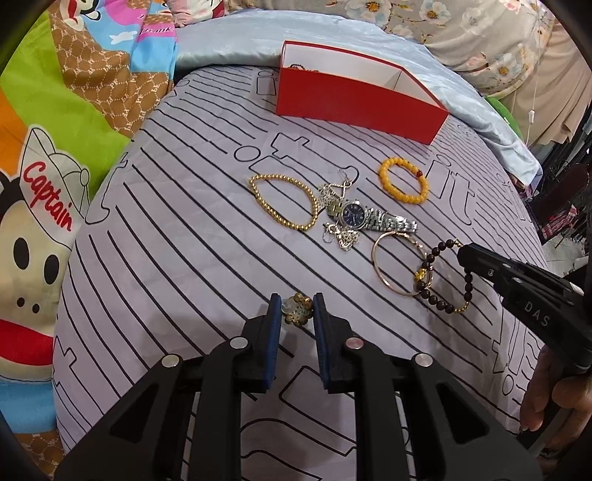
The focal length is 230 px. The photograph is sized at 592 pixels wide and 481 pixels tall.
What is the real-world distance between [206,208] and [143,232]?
56 millimetres

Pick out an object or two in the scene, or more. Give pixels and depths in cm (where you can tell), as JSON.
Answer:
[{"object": "silver watch", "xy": [370, 217], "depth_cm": 18.4}, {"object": "gold bead bracelet", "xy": [285, 201]}, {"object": "grey striped sheet", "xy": [184, 240], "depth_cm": 15.6}, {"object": "silver chain", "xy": [343, 237]}, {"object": "cartoon blanket", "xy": [56, 147]}, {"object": "small gold flower-shaped ornament", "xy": [297, 313], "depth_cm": 12.3}]

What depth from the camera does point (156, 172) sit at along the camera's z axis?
7.07 inches

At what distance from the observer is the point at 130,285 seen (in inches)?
5.18

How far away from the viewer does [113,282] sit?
5.08 inches

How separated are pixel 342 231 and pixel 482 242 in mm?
188

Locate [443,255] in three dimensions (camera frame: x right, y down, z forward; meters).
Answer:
(0.141, 0.015, 0.186)

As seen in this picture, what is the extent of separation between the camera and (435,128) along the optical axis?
24.9 centimetres

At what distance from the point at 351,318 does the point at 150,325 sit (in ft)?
0.456

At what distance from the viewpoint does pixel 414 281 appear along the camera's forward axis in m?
0.170

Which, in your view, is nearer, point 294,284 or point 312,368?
point 312,368

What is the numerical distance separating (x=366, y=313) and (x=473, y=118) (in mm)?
582

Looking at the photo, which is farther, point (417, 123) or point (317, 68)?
point (317, 68)

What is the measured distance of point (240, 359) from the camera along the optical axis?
0.074 m

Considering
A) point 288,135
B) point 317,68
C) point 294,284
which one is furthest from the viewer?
point 317,68

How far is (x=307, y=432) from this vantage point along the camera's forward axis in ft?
0.346

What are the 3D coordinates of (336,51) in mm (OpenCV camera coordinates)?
(72, -335, 295)

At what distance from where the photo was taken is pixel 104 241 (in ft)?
0.463
